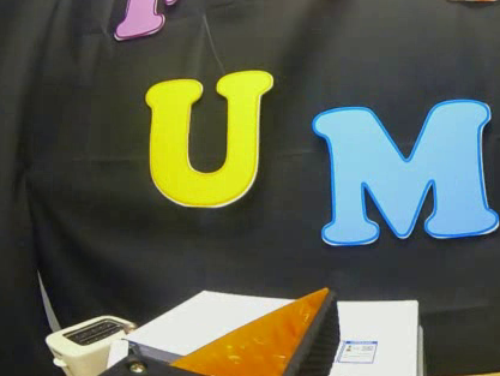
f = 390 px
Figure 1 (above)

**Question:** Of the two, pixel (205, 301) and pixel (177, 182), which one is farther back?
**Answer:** pixel (177, 182)

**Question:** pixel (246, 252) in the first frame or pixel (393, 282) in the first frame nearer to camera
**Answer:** pixel (393, 282) in the first frame

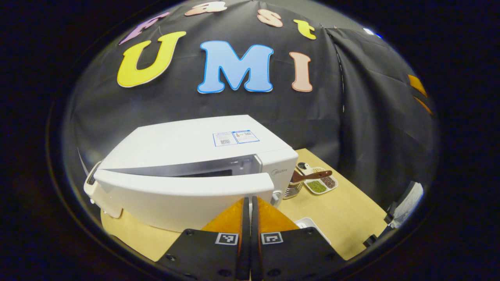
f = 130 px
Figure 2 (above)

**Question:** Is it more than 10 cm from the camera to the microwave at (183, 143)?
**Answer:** yes

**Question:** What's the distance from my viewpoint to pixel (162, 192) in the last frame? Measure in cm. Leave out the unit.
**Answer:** 11.2

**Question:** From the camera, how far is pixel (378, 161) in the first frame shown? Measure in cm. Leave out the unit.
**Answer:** 72.0

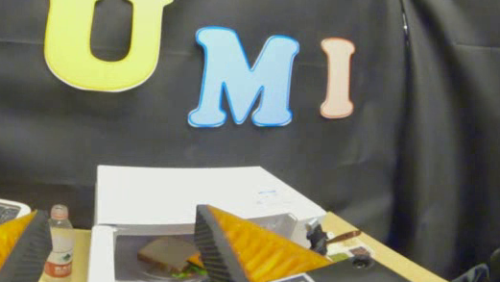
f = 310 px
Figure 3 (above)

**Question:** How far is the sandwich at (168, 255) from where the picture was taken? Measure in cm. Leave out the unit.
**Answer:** 64.8

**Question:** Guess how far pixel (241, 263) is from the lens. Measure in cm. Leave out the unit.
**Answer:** 10.8

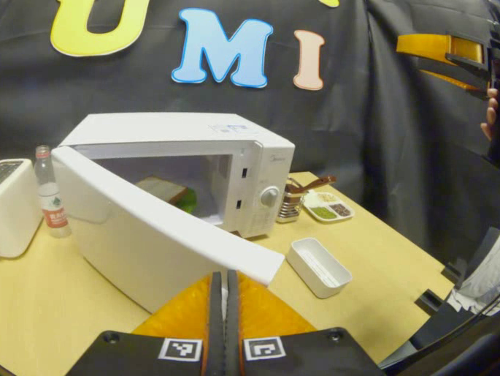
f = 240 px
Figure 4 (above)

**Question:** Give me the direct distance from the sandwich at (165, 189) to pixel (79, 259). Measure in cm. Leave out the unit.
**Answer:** 28.7

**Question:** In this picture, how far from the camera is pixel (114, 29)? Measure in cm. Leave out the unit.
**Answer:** 44.0

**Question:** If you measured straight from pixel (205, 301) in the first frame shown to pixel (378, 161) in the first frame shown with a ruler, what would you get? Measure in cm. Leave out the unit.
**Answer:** 46.7

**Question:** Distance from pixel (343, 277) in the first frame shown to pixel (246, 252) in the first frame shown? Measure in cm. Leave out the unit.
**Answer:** 21.2

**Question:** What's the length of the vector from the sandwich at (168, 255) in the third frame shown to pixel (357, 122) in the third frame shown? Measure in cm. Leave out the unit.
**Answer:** 89.7

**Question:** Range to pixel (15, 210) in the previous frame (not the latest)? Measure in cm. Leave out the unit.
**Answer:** 48.1

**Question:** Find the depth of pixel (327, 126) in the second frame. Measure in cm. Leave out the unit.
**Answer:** 76.0

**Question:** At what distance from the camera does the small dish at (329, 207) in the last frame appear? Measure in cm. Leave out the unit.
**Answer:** 75.2

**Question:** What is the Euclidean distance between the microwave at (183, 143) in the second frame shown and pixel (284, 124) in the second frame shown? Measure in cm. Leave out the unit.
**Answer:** 57.8

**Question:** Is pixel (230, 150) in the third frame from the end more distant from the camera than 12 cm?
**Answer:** yes

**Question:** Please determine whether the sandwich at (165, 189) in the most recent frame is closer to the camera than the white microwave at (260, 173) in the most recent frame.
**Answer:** no

